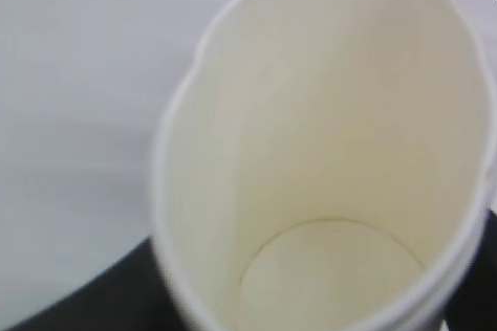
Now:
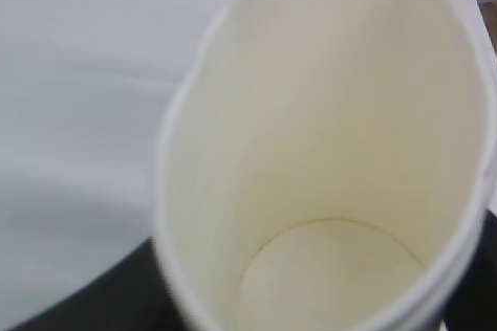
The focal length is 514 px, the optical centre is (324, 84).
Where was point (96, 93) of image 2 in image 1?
[136, 81]
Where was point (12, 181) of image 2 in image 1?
[61, 160]
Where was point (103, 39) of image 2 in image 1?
[140, 30]
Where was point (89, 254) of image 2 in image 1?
[136, 229]
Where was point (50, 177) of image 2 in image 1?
[97, 158]
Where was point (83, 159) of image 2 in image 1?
[127, 142]
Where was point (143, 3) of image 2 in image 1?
out of view
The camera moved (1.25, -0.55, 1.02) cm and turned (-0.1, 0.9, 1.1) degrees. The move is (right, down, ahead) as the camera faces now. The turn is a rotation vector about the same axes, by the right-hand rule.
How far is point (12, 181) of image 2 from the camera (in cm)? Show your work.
In image 1: (61, 160)
Lens distortion: small
With the camera's turn undone = (61, 160) rotated by (0.1, -0.9, -1.1) degrees = (52, 165)
Disparity in x = 52 - 12 = 40 px
Pixels from centre = 52 - 324 = -272 px
Depth = (focal length · move right - pixels from centre · move ahead) / disparity = (514 · 1.25 - (-272) · 1.02) / 40 = (642.5 - (-277.44)) / 40 = 919.94 / 40 = 23.0 cm
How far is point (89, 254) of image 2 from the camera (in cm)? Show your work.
In image 1: (136, 229)
Lens distortion: small
With the camera's turn undone = (136, 229) rotated by (0.1, -0.9, -1.1) degrees = (130, 233)
Disparity in x = 130 - 89 = 41 px
Pixels from centre = 130 - 324 = -194 px
Depth = (focal length · move right - pixels from centre · move ahead) / disparity = (514 · 1.25 - (-194) · 1.02) / 41 = (642.5 - (-197.88)) / 41 = 840.38 / 41 = 20.5 cm
